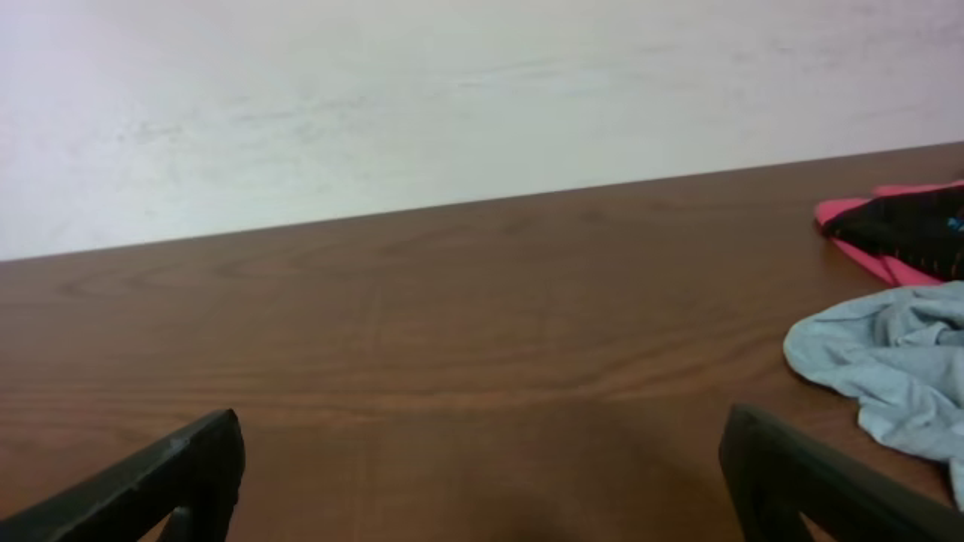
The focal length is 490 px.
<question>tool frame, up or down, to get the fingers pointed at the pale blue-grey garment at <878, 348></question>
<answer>down</answer>
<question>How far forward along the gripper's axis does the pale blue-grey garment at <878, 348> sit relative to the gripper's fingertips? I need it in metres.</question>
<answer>0.166 metres</answer>
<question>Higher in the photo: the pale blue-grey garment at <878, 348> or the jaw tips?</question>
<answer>the pale blue-grey garment at <878, 348></answer>
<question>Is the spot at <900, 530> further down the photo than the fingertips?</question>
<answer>yes</answer>
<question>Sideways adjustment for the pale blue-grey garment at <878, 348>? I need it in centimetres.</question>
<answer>right 23.2 centimetres</answer>
